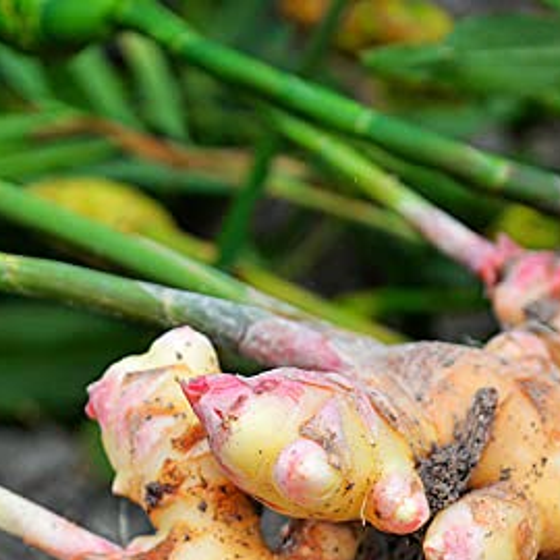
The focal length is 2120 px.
Tell me the width of the sprouting bud at (312, 446) in the real world. Give it in m. Roughly is fine.
Answer: 0.03 m
Can u tell how long the sprouting bud at (312, 446) is
(1) 0.05 m (2) 0.03 m (3) 0.10 m
Answer: 1
the sprouting bud at (312, 446) or the green leaf at (492, 57) nearer to camera
(1) the sprouting bud (2) the green leaf
Answer: 1
Calculate the distance from the green leaf at (492, 57) to the sprouting bud at (312, 446).
(1) 0.09 m (2) 0.02 m (3) 0.04 m (4) 0.18 m
Answer: 4
